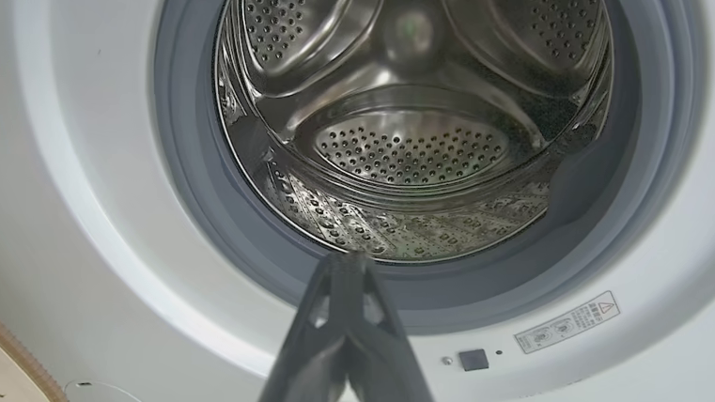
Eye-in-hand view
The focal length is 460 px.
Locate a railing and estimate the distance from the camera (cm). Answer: I can't answer that: there isn't a railing in the photo.
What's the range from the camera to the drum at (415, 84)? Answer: 68.5 centimetres
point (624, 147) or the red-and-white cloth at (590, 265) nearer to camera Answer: I can't find the red-and-white cloth in this picture.
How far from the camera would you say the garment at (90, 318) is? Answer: The camera can't see the garment from here.
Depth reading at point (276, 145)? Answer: 73.8 centimetres
